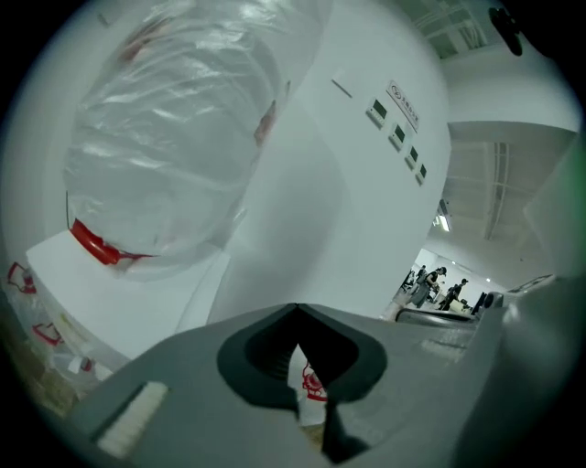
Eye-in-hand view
* **the surface at column 393, row 156 camera depth:** 38.8 centimeters.
* **the surface at column 396, row 200 depth estimate:** 45.3 centimeters.
* **est. distance the surface at column 380, row 124 to the surface at column 237, row 302:** 70.5 centimeters.
* **Euclidean distance the surface at column 304, row 154 to the surface at column 393, row 156:** 34.8 centimeters.
* **closer one (the surface at column 237, row 302, the surface at column 233, row 249):** The surface at column 233, row 249.
* **true distance the surface at column 233, row 249 to the surface at column 385, row 122:** 61.6 centimeters.
* **camera depth of the surface at column 385, row 122:** 33.7 centimeters.
